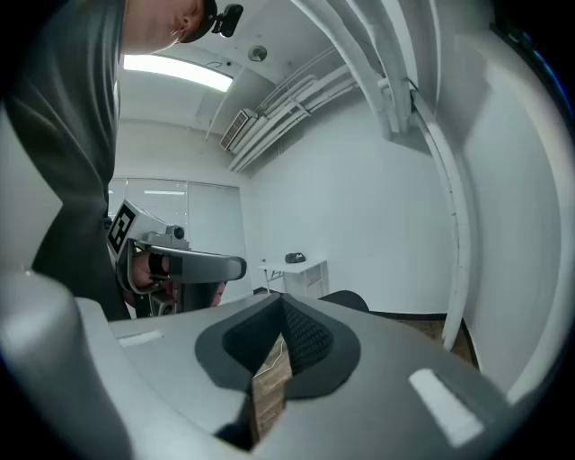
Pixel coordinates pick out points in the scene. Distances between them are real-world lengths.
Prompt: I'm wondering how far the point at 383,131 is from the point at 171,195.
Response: 3.11 m

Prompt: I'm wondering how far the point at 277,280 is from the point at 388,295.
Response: 1.82 m

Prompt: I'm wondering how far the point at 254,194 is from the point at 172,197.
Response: 1.58 m

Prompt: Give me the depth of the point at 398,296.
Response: 1.15 m

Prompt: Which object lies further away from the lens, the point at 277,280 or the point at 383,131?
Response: The point at 277,280

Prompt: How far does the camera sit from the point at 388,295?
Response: 1.22 m

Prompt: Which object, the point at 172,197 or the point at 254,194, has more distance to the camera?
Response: The point at 254,194

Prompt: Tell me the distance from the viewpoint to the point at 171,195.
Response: 1.89 m

